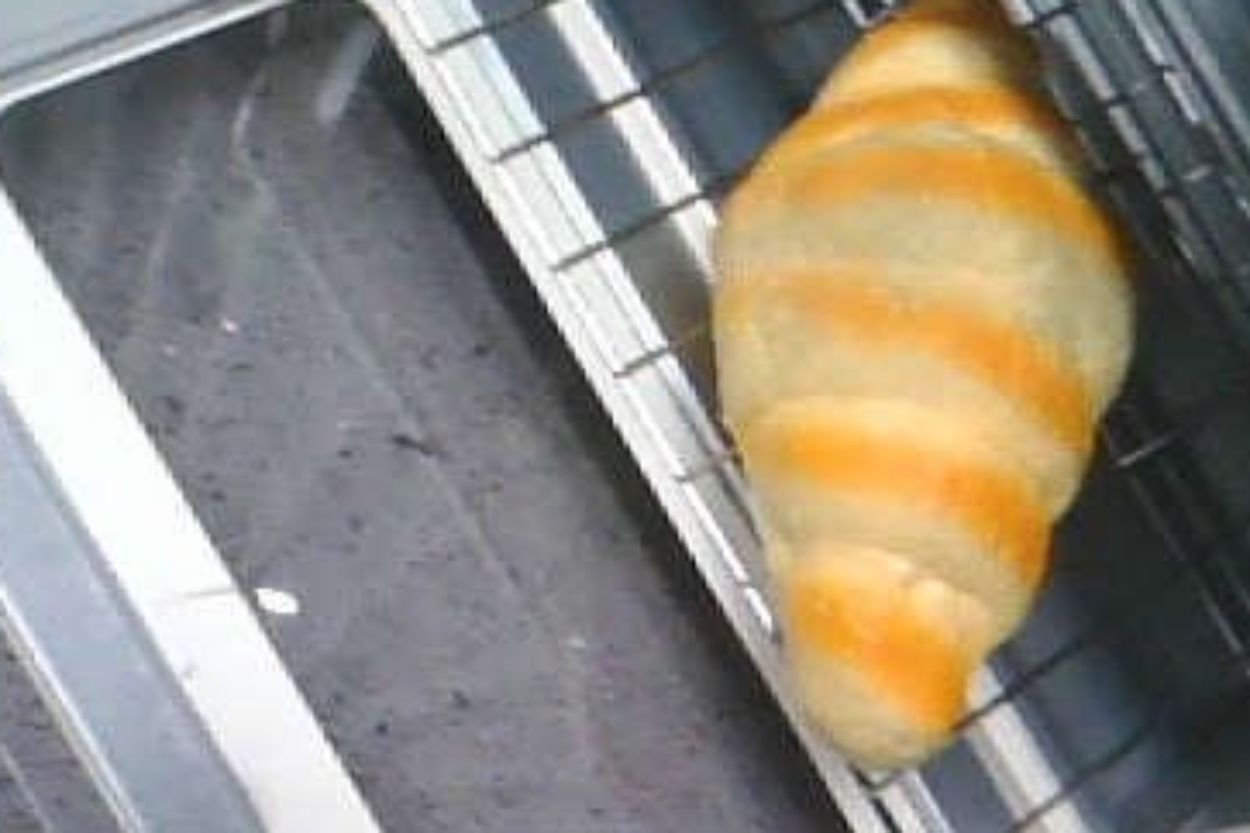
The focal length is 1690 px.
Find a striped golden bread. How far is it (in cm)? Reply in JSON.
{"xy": [921, 301], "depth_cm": 29.1}
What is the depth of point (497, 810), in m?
0.360
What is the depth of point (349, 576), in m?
0.360
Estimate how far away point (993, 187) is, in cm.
29.0
